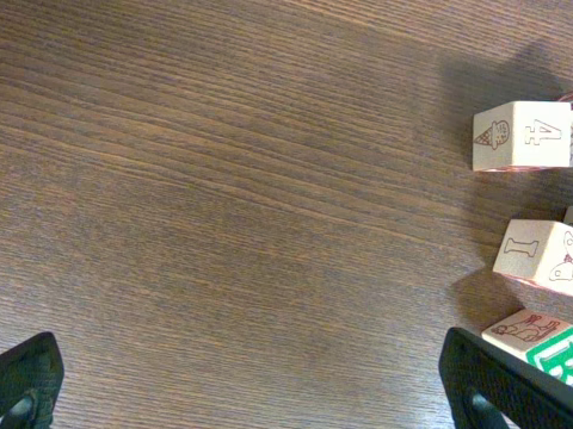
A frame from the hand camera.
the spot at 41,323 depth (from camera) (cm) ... 18
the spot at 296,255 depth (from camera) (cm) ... 20
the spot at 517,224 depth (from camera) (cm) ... 21
